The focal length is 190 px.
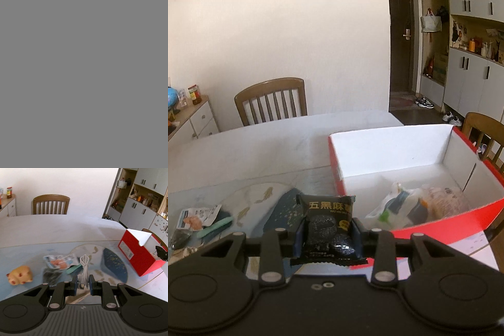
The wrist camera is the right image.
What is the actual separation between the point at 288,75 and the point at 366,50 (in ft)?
1.781

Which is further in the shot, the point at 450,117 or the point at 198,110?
the point at 450,117

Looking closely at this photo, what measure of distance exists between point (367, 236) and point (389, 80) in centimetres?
139.0

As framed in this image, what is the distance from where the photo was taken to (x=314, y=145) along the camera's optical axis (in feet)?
1.708

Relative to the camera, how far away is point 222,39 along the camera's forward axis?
0.851 meters

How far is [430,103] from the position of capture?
2.501m

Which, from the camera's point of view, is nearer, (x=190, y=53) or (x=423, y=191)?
(x=423, y=191)

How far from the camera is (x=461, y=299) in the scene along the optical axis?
0.125 ft

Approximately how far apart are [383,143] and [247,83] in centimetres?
111.4

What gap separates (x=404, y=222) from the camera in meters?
0.270

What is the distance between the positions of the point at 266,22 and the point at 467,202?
1296 millimetres

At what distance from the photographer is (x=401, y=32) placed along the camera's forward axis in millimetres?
2279

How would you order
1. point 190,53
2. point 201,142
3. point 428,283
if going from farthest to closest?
point 190,53 → point 201,142 → point 428,283

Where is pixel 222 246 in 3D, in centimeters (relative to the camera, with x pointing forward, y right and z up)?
(7.1, -5.1, -3.5)

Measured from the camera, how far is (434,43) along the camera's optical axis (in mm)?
2136

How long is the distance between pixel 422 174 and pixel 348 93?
1.033 metres

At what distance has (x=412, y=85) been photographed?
2830 mm

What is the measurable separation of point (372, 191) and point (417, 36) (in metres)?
3.014

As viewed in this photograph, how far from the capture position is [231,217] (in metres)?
0.337

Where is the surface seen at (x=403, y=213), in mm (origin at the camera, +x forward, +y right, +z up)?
(281, 105, -70)

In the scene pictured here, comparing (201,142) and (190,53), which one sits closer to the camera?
(201,142)

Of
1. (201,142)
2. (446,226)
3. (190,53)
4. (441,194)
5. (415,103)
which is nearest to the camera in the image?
(446,226)

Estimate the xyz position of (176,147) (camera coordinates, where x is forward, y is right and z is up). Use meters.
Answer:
(0.615, -0.684, 0.098)
